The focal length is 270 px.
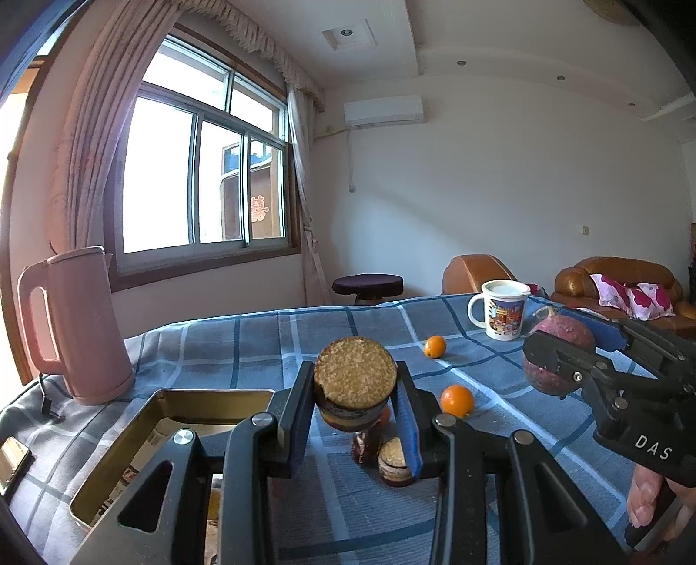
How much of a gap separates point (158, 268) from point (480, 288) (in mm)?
1629

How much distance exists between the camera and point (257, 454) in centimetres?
6.2

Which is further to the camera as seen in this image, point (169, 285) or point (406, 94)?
point (406, 94)

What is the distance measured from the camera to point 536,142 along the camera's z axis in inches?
73.84

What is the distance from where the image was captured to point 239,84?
148.4cm

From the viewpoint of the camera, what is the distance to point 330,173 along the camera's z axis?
8.453 feet

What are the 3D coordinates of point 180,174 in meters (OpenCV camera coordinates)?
(-0.988, -0.732, 1.199)

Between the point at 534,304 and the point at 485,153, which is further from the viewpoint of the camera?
the point at 485,153

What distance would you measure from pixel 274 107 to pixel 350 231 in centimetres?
154.3

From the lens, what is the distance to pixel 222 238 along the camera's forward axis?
65.22 inches

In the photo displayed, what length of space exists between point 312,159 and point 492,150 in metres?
1.88

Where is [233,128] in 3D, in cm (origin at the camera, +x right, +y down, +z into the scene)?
(-85.7, -125.4, 152.4)

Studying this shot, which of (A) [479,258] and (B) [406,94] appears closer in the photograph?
(A) [479,258]

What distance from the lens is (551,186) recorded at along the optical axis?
194.3cm

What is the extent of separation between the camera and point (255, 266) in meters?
1.86

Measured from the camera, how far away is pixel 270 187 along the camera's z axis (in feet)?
7.26

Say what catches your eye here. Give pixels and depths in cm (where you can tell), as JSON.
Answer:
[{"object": "blue checked cloth", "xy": [270, 339], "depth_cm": 43.6}, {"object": "printed mug", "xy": [500, 315], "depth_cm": 43.0}, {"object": "open metal tin", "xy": [118, 452]}, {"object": "phone", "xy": [13, 465]}, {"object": "pink kettle", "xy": [74, 326]}]

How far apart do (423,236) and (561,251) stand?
4.929ft
